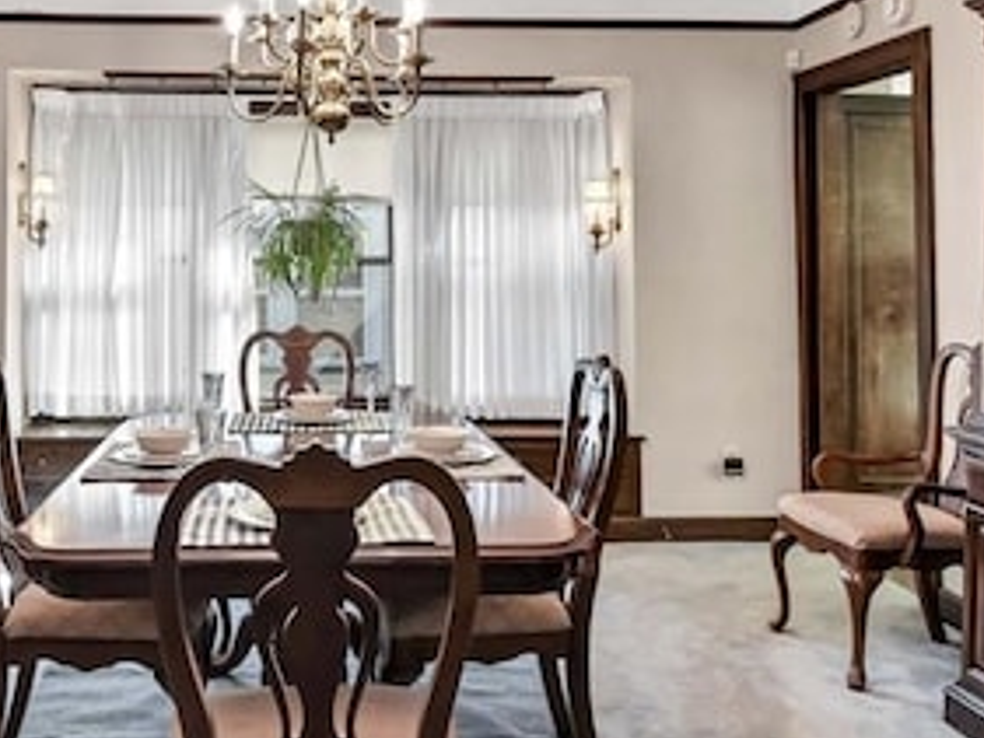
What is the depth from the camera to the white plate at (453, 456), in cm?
320.9
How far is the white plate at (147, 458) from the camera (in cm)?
315.0
